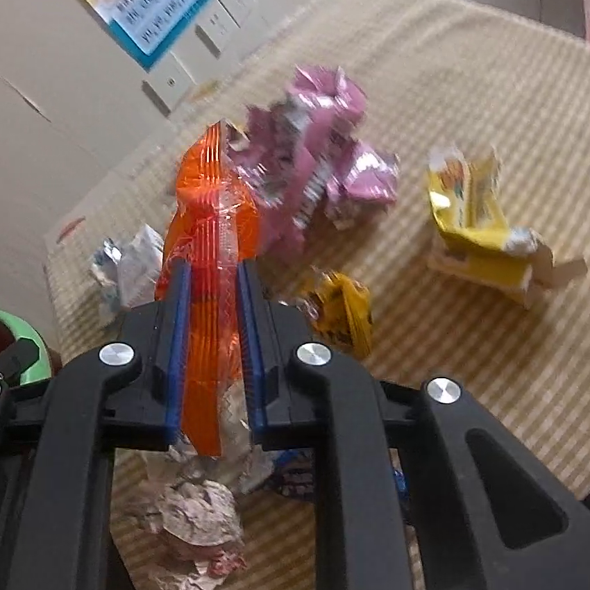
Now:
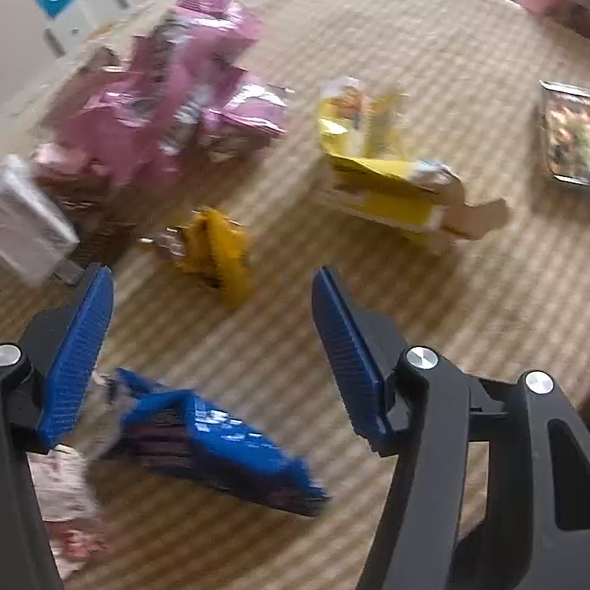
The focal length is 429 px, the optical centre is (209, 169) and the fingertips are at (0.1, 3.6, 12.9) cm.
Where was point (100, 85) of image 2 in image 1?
[228, 162]
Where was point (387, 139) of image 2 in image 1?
[486, 204]
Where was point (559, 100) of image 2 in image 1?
out of view
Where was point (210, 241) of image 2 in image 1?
[345, 307]
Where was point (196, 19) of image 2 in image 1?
[313, 99]
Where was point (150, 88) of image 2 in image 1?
[277, 168]
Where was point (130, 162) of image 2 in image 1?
[265, 237]
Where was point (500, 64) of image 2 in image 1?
[578, 114]
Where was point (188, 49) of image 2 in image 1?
[310, 131]
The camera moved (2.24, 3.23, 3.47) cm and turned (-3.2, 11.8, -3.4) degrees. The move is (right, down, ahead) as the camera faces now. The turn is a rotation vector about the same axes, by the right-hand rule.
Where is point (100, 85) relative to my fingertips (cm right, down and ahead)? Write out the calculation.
Same point in image 1: (228, 162)
Lens distortion: small
Without the rotation = (228, 162) rotated by (3.2, -11.8, 3.4) degrees = (140, 136)
Shift in y = 136 - 85 = 51 px
Pixels from centre = 136 - 169 = -33 px
Depth = (focal length * move down - pixels from centre * move ahead) / shift = (429 * 3.23 - (-33) * 3.47) / 51 = (1385.67 - (-114.51)) / 51 = 1500.18 / 51 = 29.4 cm
Right of the camera ~ -7.7 cm
Down from the camera ~ -6.0 cm
From the fingertips = (right, down, depth) - fingertips = (-7.7, -6.0, 29.4) - (0.1, 3.6, 12.9) = (-7.8, -9.6, 16.5) cm
If I closed now, would that point be between the fingertips? no
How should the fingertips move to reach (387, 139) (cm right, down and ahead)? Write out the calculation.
Same point in image 1: (486, 204)
Lens distortion: too large to triangulate
Depth ~ 20.6 cm
Right of the camera ~ 9.2 cm
Down from the camera ~ -1.5 cm
From the fingertips = (right, down, depth) - fingertips = (9.2, -1.5, 20.6) - (0.1, 3.6, 12.9) = (9.1, -5.1, 7.7) cm
If I closed now, would that point be between the fingertips? no
